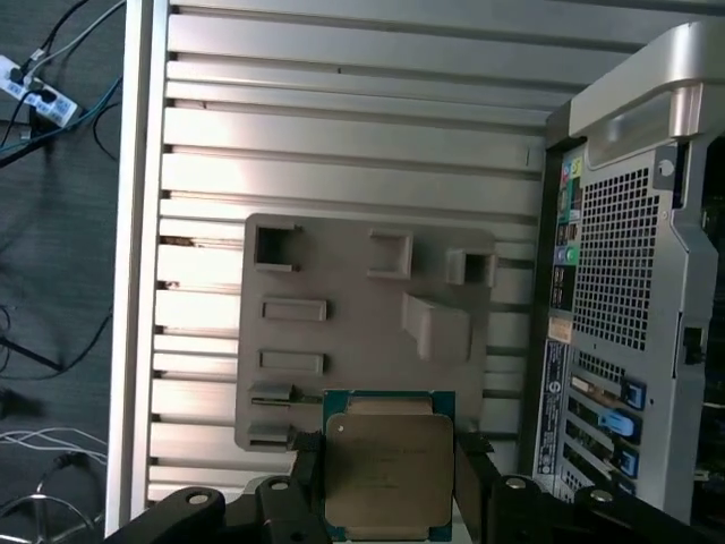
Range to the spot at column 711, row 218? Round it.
38 cm

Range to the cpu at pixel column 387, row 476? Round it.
14 cm

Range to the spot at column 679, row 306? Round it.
24 cm

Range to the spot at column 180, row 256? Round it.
39 cm

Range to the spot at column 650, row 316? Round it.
26 cm

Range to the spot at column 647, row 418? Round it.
25 cm

